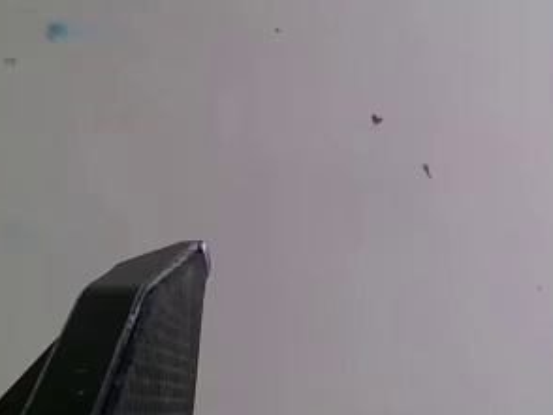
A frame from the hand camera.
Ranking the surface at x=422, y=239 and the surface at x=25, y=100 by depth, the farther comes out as the surface at x=422, y=239.
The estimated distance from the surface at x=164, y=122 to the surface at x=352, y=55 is 55 mm.
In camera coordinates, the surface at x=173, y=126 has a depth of 153 mm.
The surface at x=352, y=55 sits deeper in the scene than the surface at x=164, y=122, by 31 mm.
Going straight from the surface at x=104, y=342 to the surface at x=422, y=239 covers 131 mm.
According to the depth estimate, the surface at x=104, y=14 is 146 mm from the camera.
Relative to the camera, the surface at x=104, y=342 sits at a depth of 71 mm.
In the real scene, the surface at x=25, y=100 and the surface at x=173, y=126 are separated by 30 mm, point to point.
